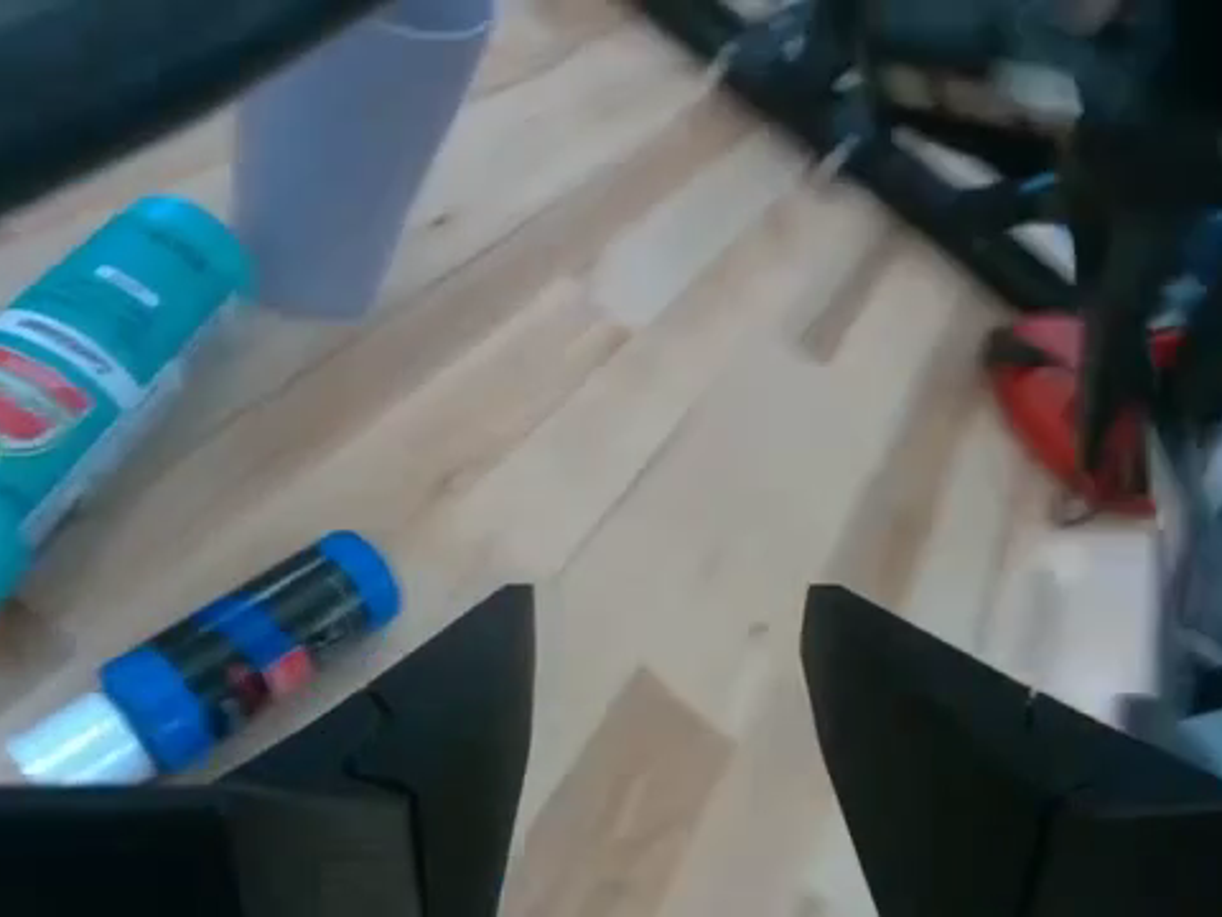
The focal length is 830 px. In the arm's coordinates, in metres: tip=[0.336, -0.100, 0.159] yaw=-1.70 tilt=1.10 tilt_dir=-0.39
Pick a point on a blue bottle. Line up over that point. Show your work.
Blue bottle: at (210, 655)
Spot straight below the gripper: (376, 882)
Gap right in the picture ≈ -0.058 m
Gap up in the picture ≈ 0.041 m
Picture right, in the arm's axes = (cos(yaw), sin(yaw)) = (cos(-1.70), sin(-1.70)) = (-0.129, -0.992)
Picture up, in the arm's axes = (-sin(yaw), cos(yaw)) = (0.992, -0.129)
Move = gap right · picture right + gap up · picture up = -0.058 · (-0.129, -0.992) + 0.041 · (0.992, -0.129) = (0.048, 0.052) m
New position = tip + move = (0.336, -0.100) + (0.048, 0.052) = (0.384, -0.048) m
Length of the move = √(0.048² + 0.052²) = 0.071 m
Lined up before the move (within 0.02 m)? 0.071 ≥ 0.02, so no
